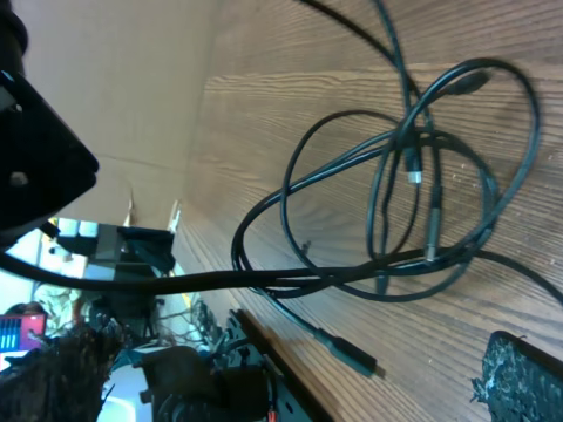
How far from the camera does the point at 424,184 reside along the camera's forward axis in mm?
332

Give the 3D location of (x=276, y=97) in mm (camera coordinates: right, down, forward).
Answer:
(-7, -174, 583)

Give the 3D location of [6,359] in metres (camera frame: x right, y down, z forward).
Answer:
(-1.778, 0.961, 2.541)

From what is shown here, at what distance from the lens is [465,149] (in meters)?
0.30

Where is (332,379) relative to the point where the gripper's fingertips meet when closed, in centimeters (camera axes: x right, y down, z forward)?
(5.0, 14.6, 31.0)

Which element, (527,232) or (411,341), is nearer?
(527,232)

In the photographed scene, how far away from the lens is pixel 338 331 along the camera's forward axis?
15.97 inches

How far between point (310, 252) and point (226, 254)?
249mm

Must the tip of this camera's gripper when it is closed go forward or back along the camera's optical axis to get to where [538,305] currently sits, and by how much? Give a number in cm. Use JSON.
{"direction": "forward", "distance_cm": 14.7}

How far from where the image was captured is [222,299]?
0.67 m

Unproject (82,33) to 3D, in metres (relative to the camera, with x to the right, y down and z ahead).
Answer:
(-0.391, -0.351, 0.763)

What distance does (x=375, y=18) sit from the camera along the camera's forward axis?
0.41m

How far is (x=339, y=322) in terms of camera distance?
40.5 centimetres

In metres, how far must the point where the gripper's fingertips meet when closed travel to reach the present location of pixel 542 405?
0.05

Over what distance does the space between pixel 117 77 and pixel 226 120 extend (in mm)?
266

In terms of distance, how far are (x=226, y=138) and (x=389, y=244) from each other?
1.521 feet

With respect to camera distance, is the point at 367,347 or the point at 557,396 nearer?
the point at 557,396

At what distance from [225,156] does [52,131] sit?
526 millimetres

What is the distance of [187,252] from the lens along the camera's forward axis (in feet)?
2.80

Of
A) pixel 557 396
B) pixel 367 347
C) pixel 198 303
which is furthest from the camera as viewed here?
pixel 198 303

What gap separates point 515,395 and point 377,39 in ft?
1.31

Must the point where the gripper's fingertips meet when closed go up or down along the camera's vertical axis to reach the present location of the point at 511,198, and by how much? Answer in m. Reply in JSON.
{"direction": "up", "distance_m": 0.043}

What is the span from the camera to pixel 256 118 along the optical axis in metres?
0.64

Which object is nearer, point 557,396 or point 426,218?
point 557,396

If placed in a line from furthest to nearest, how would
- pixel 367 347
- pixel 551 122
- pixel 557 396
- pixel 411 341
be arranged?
pixel 367 347 > pixel 411 341 > pixel 551 122 > pixel 557 396

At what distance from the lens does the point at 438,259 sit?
308mm

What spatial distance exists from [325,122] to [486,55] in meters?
0.21
